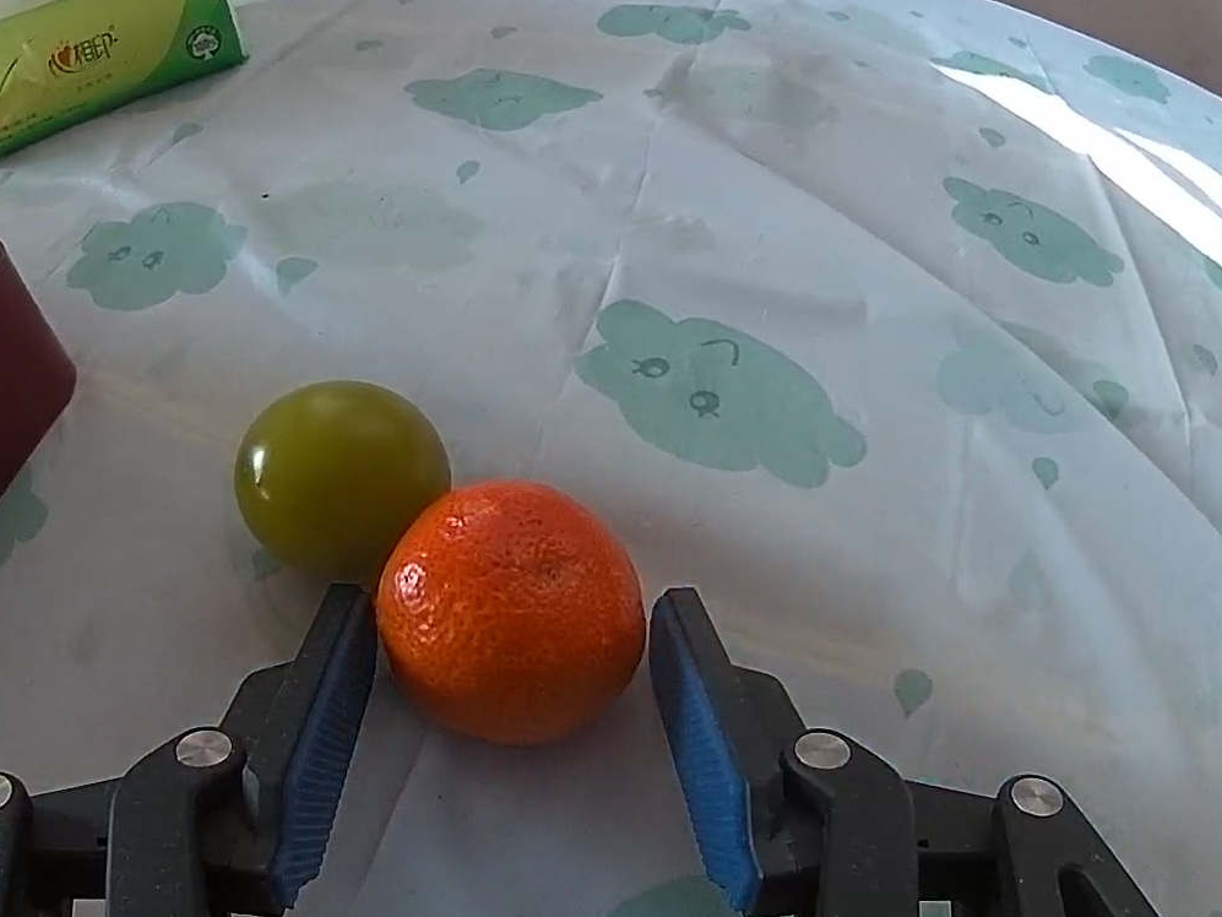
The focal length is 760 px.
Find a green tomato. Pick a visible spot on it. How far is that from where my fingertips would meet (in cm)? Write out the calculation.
Where the fingertips would meet: pixel (514, 616), depth ~ 12.9 cm
Green tomato: pixel (337, 466), depth ~ 11.8 cm
Forward = object depth - fingertip depth = 11.8 - 12.9 = -1.1 cm
Right of the fingertips ~ -2.8 cm
Down from the fingertips ~ -2.7 cm
Straight-line distance = sqrt(forward**2 + right**2 + down**2) = sqrt((-1.1)**2 + (-2.8)**2 + (-2.7)**2) = 4.0 cm
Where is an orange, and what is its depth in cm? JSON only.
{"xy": [508, 598], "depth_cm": 9.9}
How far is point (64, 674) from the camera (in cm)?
12.5
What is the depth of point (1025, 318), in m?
0.170
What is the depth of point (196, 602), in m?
0.135
